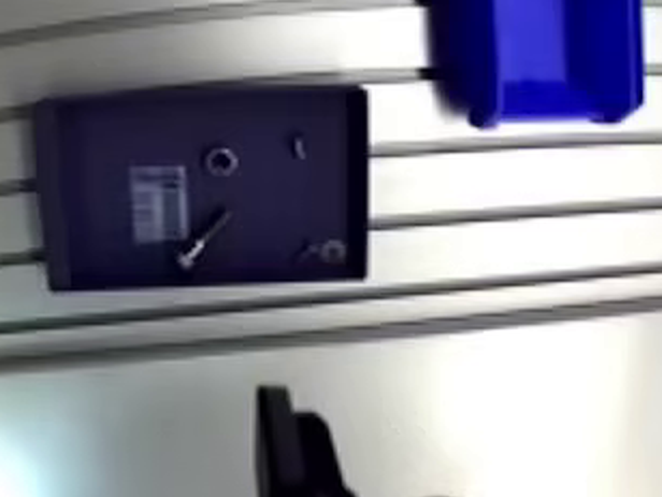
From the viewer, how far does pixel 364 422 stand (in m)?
0.596

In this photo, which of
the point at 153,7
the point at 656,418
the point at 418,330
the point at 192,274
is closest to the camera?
the point at 153,7

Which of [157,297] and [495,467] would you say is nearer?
[157,297]

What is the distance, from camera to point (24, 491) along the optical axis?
57.5 cm

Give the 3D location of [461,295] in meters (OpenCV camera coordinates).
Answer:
(0.094, 0.033, 0.590)

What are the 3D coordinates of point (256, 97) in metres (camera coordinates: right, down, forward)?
(-0.046, -0.097, 0.524)

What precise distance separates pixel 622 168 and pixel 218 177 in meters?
0.292

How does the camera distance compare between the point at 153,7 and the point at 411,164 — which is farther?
the point at 411,164

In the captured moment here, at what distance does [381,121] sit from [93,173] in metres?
0.193

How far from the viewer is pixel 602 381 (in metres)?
0.614

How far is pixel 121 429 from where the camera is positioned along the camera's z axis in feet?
1.875

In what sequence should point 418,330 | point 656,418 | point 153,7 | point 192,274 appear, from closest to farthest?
point 153,7 < point 192,274 < point 418,330 < point 656,418

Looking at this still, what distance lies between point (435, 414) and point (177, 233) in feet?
0.755

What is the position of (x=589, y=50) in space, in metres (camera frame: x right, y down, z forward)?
(0.179, -0.135, 0.532)

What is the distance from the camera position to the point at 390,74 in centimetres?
54.4

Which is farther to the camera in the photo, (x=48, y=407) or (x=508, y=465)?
(x=508, y=465)

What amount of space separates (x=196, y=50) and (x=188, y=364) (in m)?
0.215

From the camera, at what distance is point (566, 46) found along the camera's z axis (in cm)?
54.5

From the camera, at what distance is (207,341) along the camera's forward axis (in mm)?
573

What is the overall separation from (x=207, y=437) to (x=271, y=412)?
451mm

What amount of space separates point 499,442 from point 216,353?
9.02 inches

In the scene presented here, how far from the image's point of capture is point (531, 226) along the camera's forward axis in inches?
22.90

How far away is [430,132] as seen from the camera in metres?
0.552
